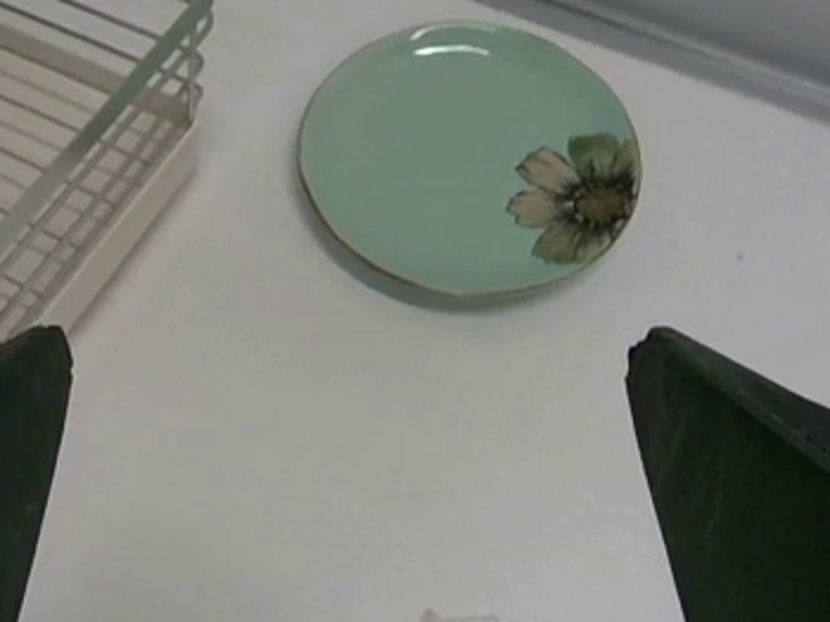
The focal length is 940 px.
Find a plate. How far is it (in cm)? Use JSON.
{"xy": [468, 155], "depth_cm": 55.5}
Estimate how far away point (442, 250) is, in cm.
51.6
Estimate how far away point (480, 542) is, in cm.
43.4
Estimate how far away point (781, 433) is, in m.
0.10
